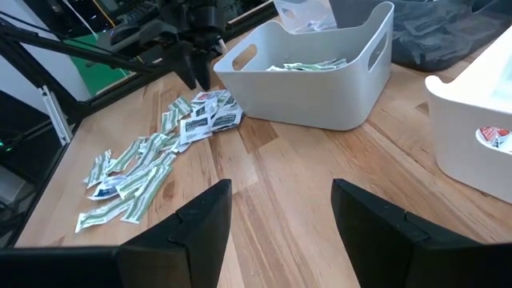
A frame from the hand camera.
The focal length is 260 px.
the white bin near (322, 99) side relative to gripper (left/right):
right
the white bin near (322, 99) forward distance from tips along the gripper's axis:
16.2 cm
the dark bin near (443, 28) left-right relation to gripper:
right
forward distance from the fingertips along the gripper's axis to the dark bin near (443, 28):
25.4 cm
